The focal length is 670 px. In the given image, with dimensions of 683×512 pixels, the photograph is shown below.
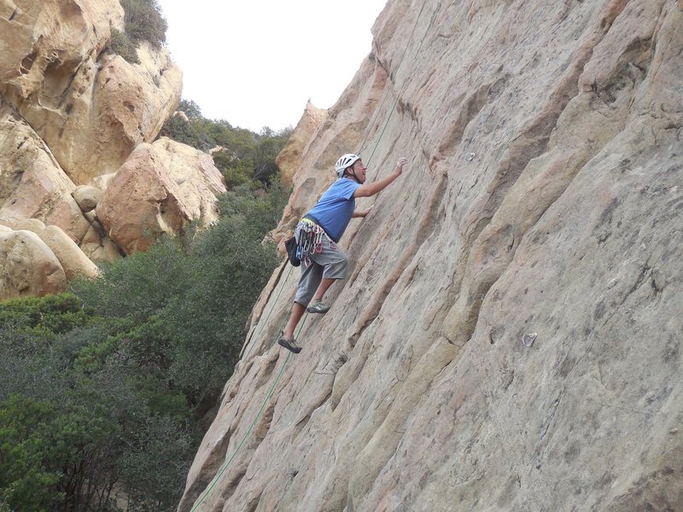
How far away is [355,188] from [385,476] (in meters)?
4.42

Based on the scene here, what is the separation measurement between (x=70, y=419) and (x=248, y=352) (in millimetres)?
3909

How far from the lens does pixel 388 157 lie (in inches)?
394

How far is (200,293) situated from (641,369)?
16.4 m

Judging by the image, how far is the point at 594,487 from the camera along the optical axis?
9.05 ft

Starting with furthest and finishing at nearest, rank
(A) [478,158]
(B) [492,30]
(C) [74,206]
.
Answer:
(C) [74,206]
(B) [492,30]
(A) [478,158]

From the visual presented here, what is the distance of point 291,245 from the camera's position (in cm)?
867

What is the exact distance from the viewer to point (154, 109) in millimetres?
33906

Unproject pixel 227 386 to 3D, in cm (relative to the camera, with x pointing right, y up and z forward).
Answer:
(-236, -271, 1394)

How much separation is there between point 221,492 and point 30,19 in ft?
85.1

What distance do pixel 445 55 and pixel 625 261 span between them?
5780 mm

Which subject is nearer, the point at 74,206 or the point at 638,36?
the point at 638,36

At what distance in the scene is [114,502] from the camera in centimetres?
1428

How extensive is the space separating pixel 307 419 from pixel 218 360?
10.8m

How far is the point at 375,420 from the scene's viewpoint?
4.91m

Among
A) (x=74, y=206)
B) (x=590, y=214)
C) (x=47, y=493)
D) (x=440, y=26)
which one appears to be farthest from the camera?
(x=74, y=206)

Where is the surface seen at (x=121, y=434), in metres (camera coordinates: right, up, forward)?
(-4.90, -3.98, 15.02)

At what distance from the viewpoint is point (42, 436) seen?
42.6 ft

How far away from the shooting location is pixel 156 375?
18469mm

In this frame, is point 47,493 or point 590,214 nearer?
point 590,214

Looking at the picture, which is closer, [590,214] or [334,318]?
[590,214]

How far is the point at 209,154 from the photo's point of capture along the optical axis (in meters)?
42.0

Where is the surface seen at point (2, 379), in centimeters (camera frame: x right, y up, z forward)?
(-742, -271, 1479)
